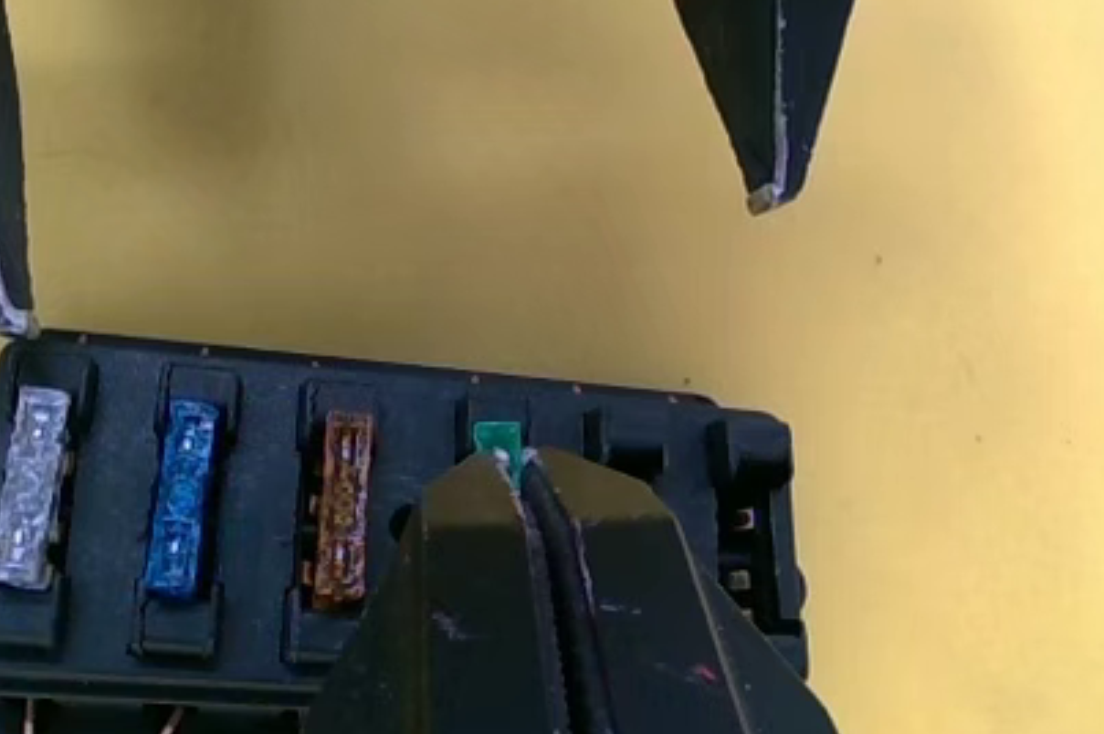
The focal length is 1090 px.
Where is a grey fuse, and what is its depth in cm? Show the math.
Location: (23, 535)
Edge pixels: (15, 587), (53, 391)
Size in pixels = √((53 − 15)² + (587 − 391)²) = 200 px
Actual size ≈ 2.0 cm
Distance = focal length × actual size ÷ size in pixels = 1090 × 2.0 ÷ 200 = 10.9 cm
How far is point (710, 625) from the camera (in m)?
0.069
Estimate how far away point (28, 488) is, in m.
0.107
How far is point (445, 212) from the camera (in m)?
0.148
